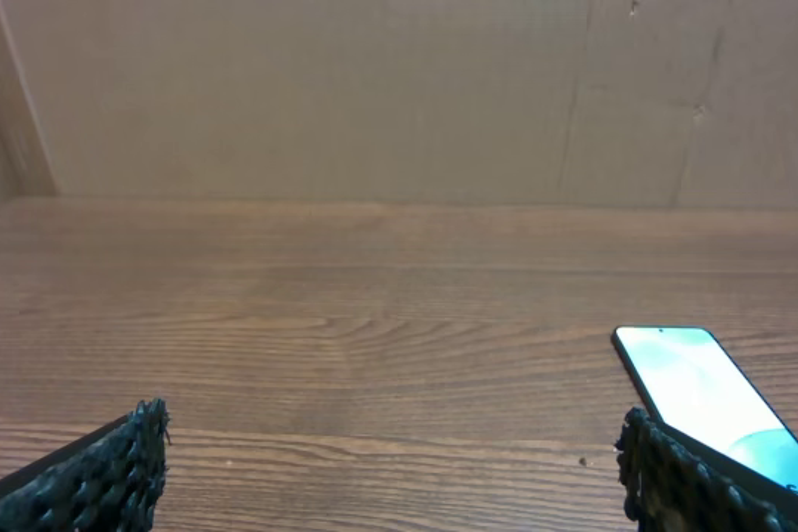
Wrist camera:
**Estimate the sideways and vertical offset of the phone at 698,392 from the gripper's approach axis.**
Shift 20.0 centimeters to the right and 14.3 centimeters down.

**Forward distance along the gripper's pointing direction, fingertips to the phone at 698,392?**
17.8 centimeters ahead.

